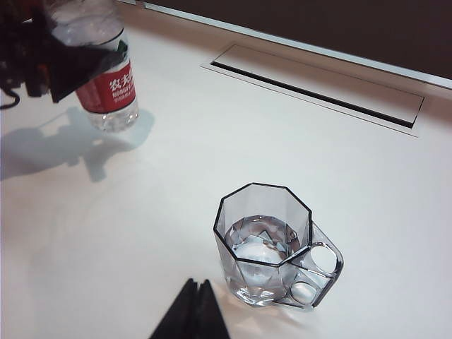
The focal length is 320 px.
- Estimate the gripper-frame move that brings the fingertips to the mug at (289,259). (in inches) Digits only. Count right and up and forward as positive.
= (2.0, -3.9, 4.2)
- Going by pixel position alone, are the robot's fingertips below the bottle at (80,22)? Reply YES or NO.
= YES
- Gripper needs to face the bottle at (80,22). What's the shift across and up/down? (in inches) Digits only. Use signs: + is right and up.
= (-5.5, 1.5)
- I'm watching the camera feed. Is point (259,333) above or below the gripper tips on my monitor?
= below
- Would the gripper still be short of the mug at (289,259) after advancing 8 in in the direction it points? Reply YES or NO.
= NO
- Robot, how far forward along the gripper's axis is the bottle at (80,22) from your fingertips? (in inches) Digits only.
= 10.7
